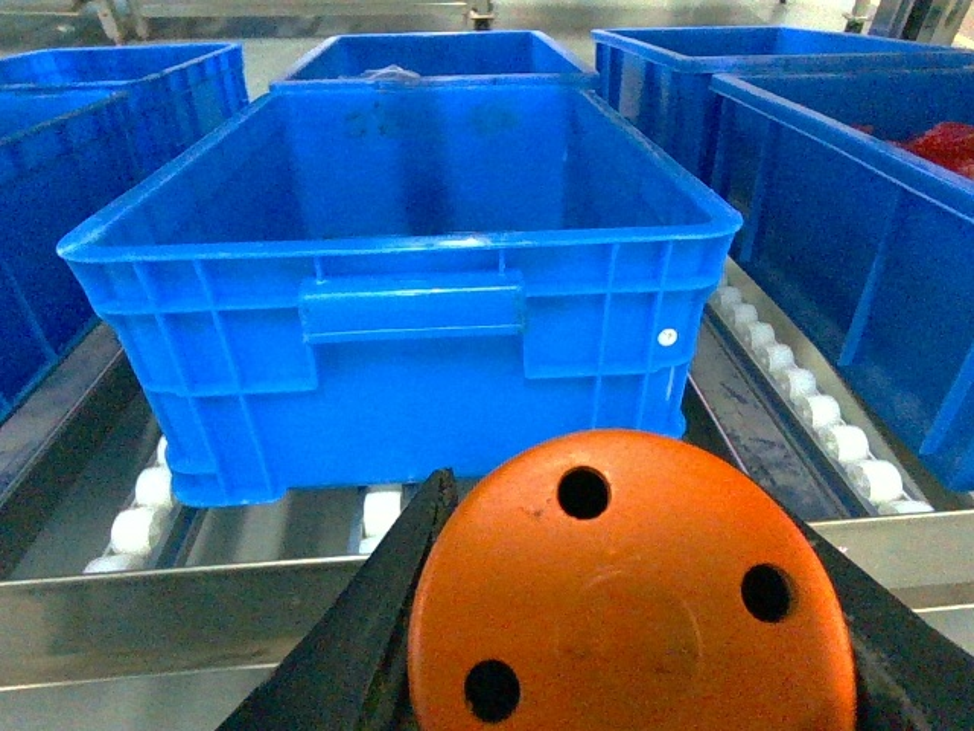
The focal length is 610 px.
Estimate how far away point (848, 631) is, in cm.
6.5
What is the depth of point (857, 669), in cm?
6.4
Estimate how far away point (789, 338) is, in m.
0.584
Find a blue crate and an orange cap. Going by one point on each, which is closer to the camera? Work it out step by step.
Blue crate: at (376, 285), depth: about 27.4 cm
Orange cap: at (617, 585), depth: about 6.3 cm
Comparison: 6.3 < 27.4
Closer to the camera: orange cap
